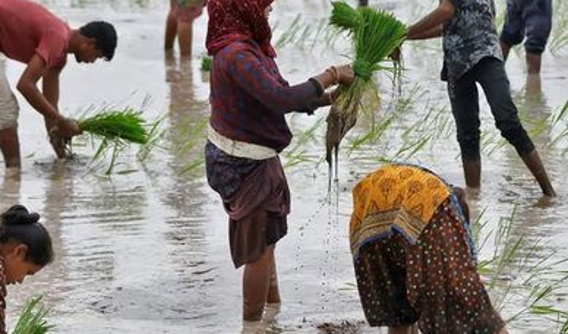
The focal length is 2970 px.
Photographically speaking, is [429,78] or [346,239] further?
[429,78]

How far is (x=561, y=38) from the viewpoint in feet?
60.7

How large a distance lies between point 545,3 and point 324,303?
639 cm

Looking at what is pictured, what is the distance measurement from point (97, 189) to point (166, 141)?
1.62 metres

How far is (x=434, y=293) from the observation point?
8002mm

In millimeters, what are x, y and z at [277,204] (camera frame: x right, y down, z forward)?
(-21, 120, 9583)

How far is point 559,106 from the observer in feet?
51.5

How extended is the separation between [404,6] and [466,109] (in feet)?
28.6

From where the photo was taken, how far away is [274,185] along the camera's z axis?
956 cm

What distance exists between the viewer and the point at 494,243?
36.9 ft

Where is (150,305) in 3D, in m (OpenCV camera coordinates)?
(-0.46, 0.47, 10.22)

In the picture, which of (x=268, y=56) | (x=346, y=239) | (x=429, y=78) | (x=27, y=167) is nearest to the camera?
(x=268, y=56)

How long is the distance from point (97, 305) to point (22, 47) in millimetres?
2817

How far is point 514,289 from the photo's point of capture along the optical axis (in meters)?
10.1

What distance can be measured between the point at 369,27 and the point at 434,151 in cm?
428

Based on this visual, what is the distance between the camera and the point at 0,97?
1325 cm

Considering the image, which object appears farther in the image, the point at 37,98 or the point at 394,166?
the point at 37,98

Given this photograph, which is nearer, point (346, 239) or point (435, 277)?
point (435, 277)

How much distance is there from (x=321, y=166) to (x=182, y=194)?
1.06 metres

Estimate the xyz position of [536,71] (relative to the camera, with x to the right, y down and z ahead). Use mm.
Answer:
(1446, -550, 17006)

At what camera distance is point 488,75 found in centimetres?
1196

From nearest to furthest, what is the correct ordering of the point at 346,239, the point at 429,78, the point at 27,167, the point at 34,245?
the point at 34,245 < the point at 346,239 < the point at 27,167 < the point at 429,78

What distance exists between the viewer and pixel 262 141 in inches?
372
